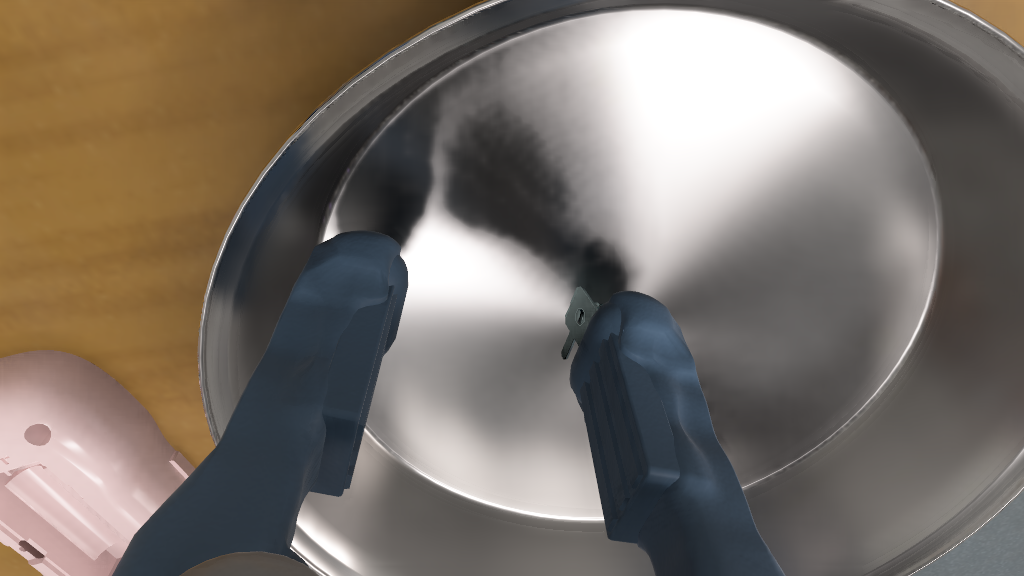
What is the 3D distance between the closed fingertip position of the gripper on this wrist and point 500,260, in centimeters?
1.4

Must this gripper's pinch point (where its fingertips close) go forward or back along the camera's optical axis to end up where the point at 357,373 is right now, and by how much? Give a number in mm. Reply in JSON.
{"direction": "back", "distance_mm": 33}

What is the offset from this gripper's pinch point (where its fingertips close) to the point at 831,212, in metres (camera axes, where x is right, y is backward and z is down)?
(0.063, -0.004, -0.019)

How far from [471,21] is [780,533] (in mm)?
140

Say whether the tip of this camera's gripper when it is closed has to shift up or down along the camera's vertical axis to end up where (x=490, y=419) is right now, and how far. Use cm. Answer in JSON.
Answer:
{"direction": "down", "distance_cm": 2.5}

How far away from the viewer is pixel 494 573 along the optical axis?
0.534ft

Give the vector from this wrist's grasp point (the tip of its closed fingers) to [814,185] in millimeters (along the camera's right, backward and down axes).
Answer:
(59, -1, -24)

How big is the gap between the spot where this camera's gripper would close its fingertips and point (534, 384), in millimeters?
33

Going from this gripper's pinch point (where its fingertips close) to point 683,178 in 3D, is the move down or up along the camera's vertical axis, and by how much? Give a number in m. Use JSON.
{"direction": "up", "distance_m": 0.025}

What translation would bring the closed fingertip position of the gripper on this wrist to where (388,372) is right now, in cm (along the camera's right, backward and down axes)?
(-2.4, -2.4, 1.3)

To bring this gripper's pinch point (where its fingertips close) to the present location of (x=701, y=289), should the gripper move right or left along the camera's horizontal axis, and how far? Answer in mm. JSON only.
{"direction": "right", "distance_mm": 42}

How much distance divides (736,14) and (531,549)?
129 millimetres

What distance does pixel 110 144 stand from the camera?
0.129 metres

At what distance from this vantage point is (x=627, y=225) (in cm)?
12.8

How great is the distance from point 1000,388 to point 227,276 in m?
0.138

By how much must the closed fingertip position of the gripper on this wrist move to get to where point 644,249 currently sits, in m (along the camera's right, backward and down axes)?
(0.029, -0.008, -0.013)

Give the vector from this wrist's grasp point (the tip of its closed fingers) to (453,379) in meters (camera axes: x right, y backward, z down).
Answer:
(-0.010, -0.026, 0.015)

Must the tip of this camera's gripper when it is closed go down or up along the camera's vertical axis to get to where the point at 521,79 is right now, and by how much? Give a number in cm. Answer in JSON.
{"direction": "up", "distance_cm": 4.0}

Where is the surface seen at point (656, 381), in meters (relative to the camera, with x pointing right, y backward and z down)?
(0.023, -0.106, 0.015)

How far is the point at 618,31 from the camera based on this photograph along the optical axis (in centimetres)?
10.8
